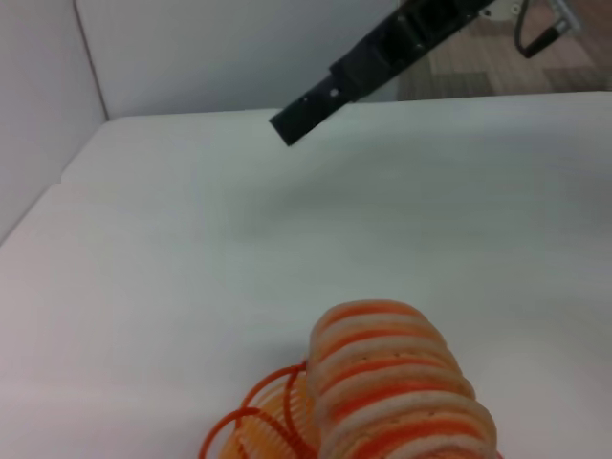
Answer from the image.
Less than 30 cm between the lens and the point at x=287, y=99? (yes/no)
No
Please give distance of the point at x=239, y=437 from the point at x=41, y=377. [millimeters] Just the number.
167
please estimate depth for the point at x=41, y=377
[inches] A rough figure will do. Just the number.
15
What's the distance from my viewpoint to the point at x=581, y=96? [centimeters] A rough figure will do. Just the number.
61
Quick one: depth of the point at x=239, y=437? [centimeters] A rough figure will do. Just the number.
27
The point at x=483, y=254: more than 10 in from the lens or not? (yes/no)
Yes
